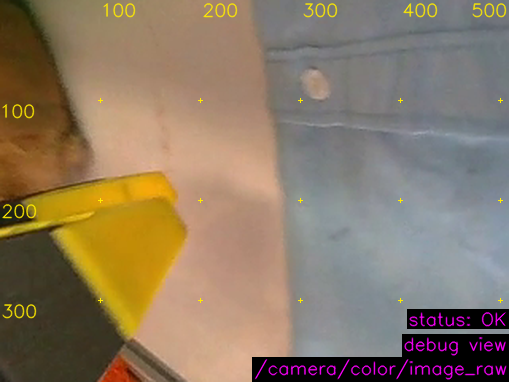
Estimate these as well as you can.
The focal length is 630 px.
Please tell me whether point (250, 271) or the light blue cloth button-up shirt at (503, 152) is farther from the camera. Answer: Point (250, 271)
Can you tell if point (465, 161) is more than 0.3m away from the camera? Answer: No
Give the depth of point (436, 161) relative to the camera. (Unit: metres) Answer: 0.235m
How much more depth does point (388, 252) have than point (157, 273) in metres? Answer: 0.098m
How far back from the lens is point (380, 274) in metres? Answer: 0.280m
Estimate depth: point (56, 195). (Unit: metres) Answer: 0.253m
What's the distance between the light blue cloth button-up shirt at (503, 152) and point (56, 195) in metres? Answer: 0.170m
